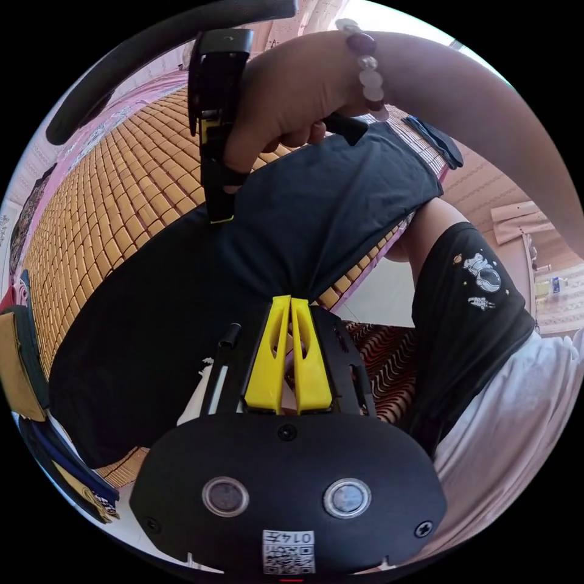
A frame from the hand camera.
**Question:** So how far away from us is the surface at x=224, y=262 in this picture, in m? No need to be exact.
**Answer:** Its depth is about 0.19 metres.

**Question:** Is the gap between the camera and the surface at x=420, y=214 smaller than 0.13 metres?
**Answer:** no

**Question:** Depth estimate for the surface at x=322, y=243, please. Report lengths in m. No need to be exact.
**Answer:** That's 0.21 metres.

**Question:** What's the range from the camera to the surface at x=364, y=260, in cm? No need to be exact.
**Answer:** Around 23 centimetres.

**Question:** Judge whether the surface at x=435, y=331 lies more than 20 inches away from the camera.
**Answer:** no

